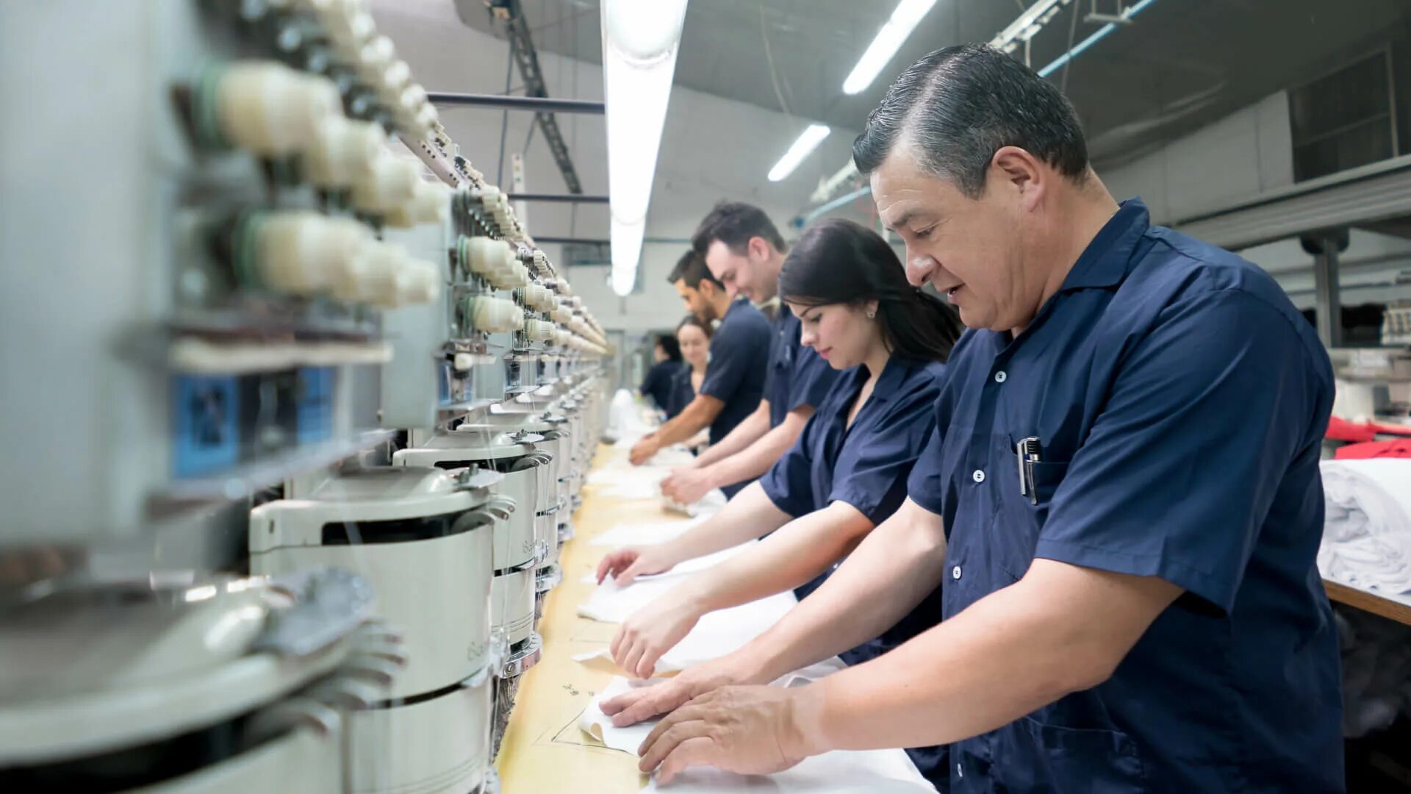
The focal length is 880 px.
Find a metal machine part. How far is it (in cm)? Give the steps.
Pixel: (400, 559)
Edge pixels: (273, 502), (501, 654)
Size in pixels = sqrt((501 - 273)^2 + (654 - 502)^2) = 274 px
Real size: about 32.0 cm
Depth = focal length * real size / size in pixels = 880 * 32.0 / 274 = 102.8 cm
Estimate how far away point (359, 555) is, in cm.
99.6
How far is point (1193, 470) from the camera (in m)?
1.28
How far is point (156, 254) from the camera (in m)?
0.67
